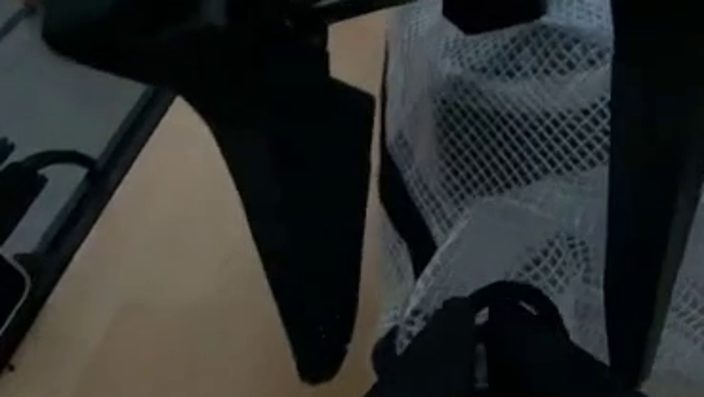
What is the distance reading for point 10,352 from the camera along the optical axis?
0.22 meters

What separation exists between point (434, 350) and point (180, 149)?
224mm

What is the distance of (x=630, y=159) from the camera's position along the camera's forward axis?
0.09 metres

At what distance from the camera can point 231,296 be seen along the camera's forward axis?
215mm

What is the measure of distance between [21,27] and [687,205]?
9.948 feet

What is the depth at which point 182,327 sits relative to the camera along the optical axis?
8.29 inches

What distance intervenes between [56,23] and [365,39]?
0.18 meters

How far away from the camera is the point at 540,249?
0.14 metres

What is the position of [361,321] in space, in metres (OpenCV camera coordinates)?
(0.003, 0.039, 0.195)

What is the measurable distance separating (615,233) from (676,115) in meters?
0.02

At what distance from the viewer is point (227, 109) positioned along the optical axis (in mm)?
137

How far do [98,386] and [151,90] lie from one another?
0.17m

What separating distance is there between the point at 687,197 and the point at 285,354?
133 mm

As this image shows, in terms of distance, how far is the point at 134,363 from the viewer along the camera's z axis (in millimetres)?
204

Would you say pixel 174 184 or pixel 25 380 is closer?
pixel 25 380

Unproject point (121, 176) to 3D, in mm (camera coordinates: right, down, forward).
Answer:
(-99, -9, 279)

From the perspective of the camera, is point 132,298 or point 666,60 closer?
point 666,60

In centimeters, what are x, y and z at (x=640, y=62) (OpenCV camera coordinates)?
(4.5, -2.1, 9.2)

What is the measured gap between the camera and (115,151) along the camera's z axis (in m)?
0.29

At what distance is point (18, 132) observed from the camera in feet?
6.97

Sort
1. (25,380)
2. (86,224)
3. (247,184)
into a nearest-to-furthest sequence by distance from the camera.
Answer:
(247,184)
(25,380)
(86,224)

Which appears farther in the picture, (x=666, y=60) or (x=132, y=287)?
(x=132, y=287)

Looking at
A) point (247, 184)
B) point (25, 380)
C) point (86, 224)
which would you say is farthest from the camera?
point (86, 224)
